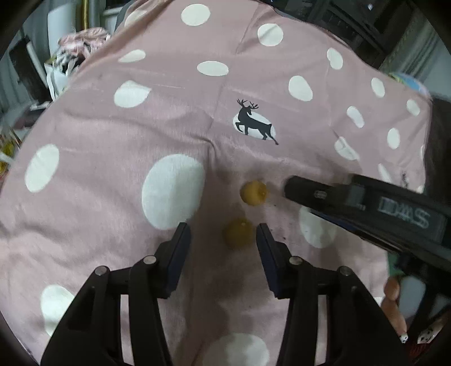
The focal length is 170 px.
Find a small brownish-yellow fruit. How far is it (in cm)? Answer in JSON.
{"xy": [254, 192], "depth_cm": 16.9}
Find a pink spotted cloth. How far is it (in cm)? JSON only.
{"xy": [144, 146], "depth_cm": 16.3}
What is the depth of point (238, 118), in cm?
24.3
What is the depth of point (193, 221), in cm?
13.1
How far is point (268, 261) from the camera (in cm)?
8.4
